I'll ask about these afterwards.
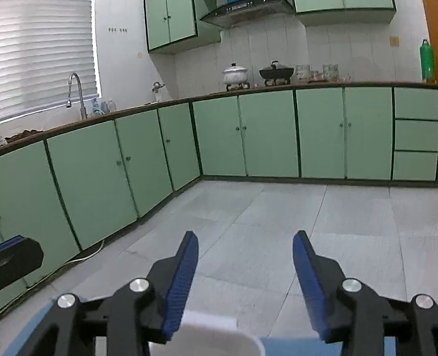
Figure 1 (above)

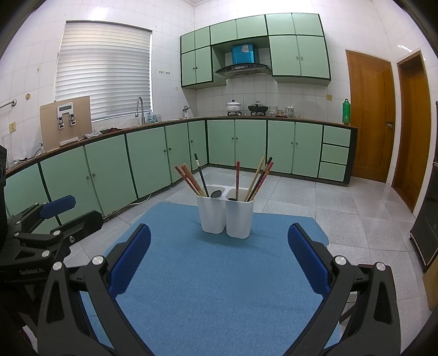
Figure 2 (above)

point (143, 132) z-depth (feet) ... 4.9
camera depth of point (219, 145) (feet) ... 8.0
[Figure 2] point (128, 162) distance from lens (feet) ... 4.7
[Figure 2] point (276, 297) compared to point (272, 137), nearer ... point (276, 297)
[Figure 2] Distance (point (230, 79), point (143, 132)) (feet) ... 5.9
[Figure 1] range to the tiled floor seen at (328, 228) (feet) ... 4.2
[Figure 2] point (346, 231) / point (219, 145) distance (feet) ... 6.5
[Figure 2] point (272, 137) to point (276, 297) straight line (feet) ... 6.5
